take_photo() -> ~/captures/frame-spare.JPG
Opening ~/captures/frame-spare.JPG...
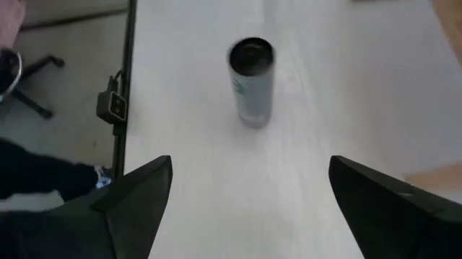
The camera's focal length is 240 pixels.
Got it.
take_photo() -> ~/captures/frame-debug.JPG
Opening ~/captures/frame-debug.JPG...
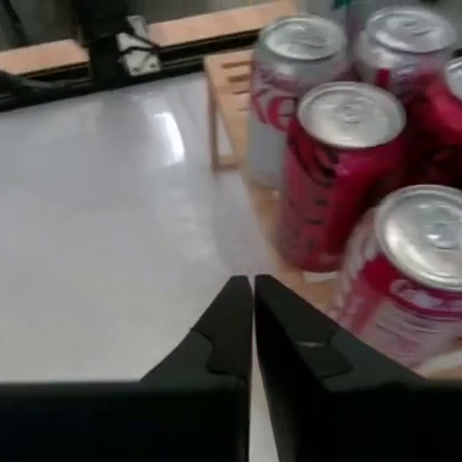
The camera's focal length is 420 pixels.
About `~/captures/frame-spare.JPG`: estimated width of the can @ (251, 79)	5.1 centimetres
